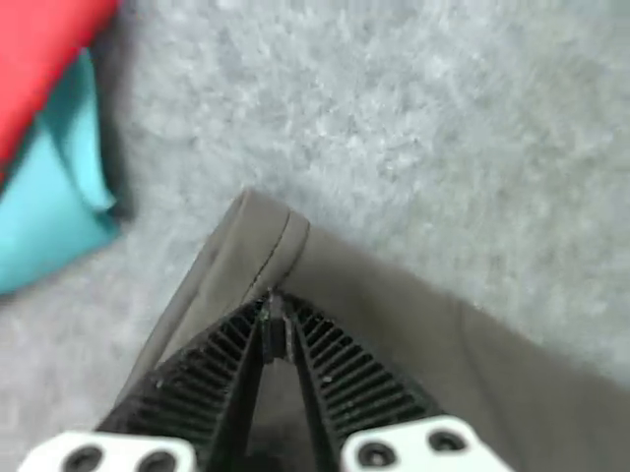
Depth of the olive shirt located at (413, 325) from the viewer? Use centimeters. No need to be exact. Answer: 13 centimeters
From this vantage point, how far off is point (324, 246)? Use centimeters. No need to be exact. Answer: 13 centimeters
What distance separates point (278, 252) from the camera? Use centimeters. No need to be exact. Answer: 13 centimeters
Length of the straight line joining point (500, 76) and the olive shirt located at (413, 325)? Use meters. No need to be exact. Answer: 0.07 meters
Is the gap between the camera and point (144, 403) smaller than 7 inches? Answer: yep
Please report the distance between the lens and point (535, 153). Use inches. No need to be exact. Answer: 5 inches
